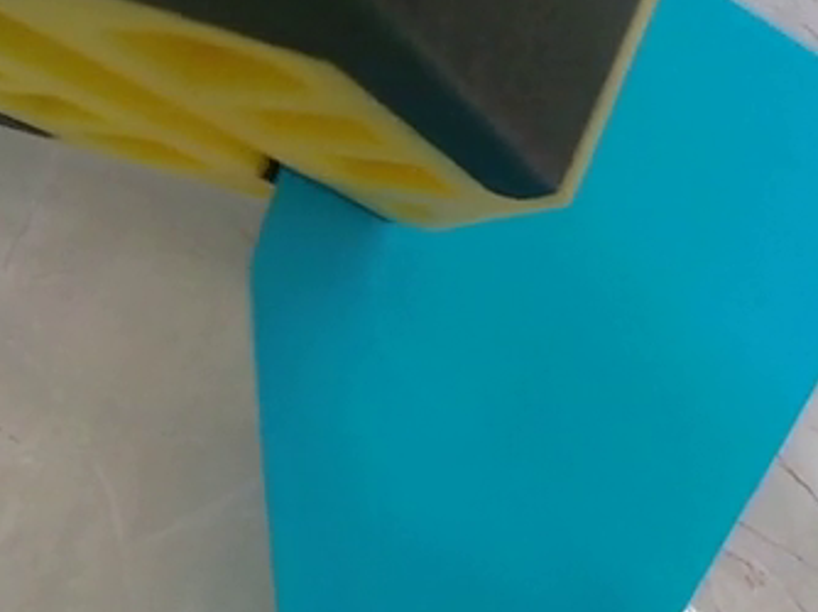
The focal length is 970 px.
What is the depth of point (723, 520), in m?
0.129
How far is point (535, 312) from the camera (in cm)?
13.2
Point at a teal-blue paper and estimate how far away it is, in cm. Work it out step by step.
Pixel: (525, 417)
Endpoints: (270, 211), (751, 495)
Apparent size = sqrt((751 - 270)^2 + (495 - 211)^2) = 559 px
Actual size: about 7.6 cm
Distance from the camera = focal length * actual size / apparent size = 970 * 7.6 / 559 = 13.2 cm
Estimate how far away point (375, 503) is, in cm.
11.8
